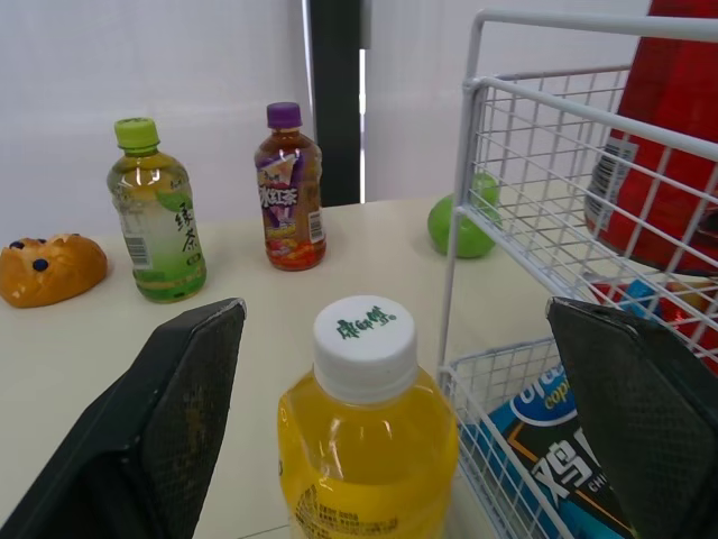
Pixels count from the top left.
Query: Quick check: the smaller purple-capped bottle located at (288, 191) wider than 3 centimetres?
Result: yes
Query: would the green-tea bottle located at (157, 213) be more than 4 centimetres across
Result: yes
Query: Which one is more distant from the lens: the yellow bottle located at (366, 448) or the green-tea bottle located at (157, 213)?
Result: the green-tea bottle
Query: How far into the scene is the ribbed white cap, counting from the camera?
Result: 12 centimetres
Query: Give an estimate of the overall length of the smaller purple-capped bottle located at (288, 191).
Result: 16 centimetres
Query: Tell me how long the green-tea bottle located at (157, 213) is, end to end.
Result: 16 centimetres
